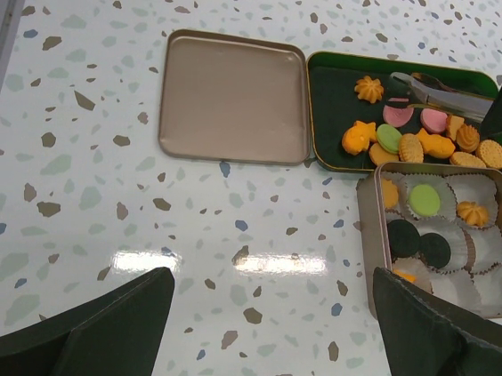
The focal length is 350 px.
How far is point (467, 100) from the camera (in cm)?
35.7
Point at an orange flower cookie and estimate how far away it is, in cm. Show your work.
Location: (368, 89)
Edges: (356, 85), (383, 94)
Apparent size = √((383 - 356)² + (94 - 85)²) = 28 px
Real size ≈ 4.1 cm
Depth = focal length × real size / apparent size = 350 × 4.1 / 28 = 51.2 cm
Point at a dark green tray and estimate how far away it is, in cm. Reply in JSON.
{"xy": [335, 73], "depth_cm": 50.2}
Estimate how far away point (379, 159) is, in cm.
45.8
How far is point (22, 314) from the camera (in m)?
0.328
